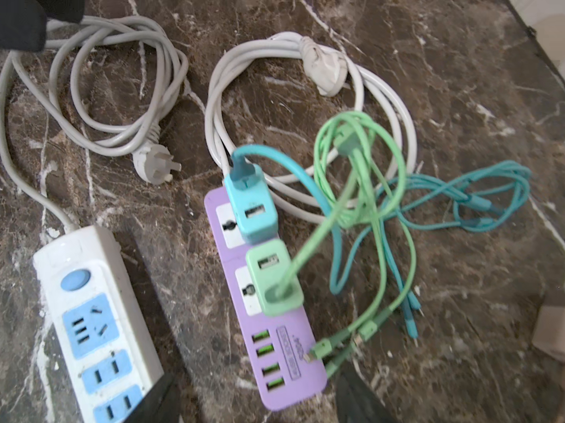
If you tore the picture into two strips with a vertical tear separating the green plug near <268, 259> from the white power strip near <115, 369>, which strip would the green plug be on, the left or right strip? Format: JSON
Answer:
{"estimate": "right"}
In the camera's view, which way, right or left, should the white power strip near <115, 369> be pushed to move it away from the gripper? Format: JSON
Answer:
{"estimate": "left"}
